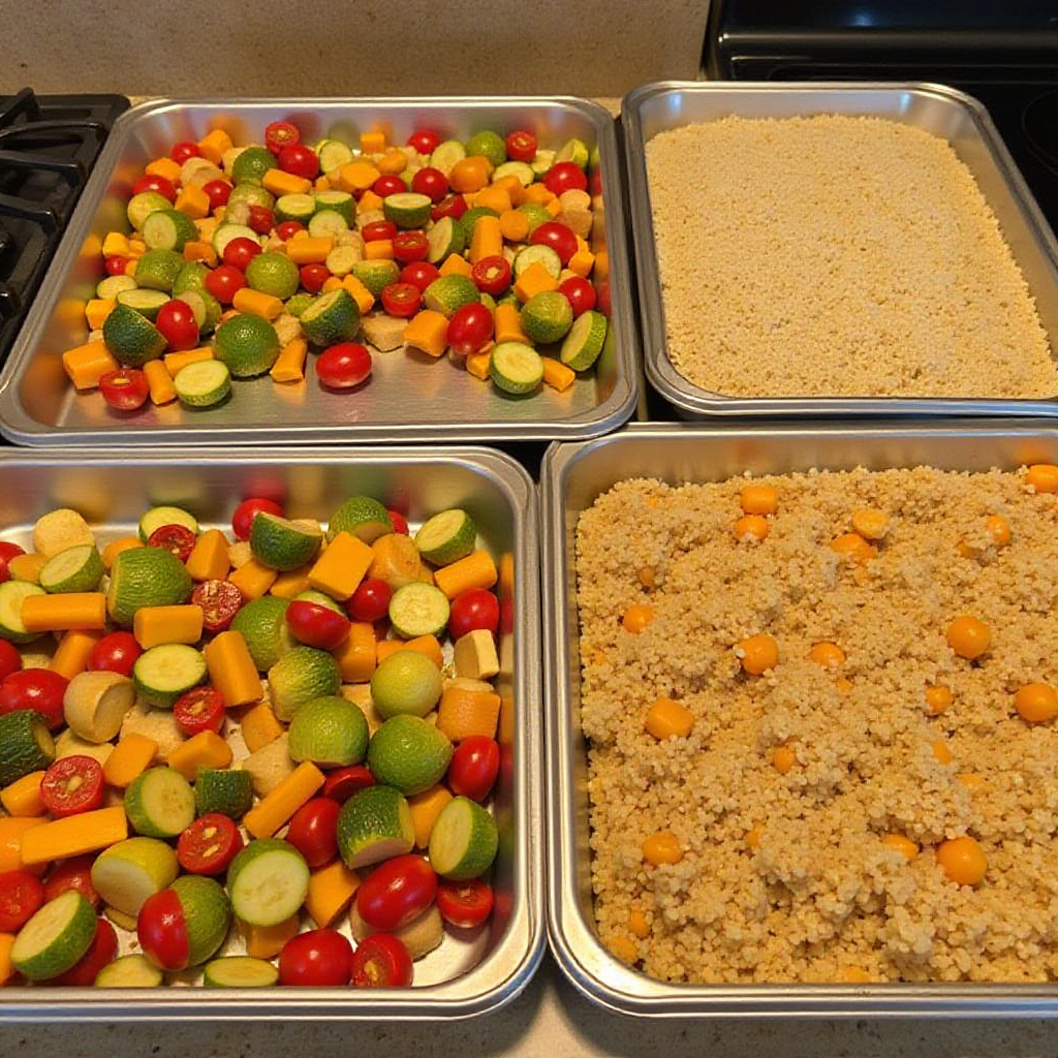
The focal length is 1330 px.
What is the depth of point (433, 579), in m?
0.752
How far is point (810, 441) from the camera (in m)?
0.768
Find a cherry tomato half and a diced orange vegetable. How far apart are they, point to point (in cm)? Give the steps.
Cherry tomato half: pixel (397, 892), depth ≈ 61.0 cm
Diced orange vegetable: pixel (75, 835), depth ≈ 62.6 cm
Difference across the image ≈ 15.5 cm
Depth difference = 62.6 - 61.0 = 1.6 cm
Straight-line distance = √(difference across the image² + depth difference²) = √(15.5² + 1.6²) = 15.6 cm
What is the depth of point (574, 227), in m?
0.932
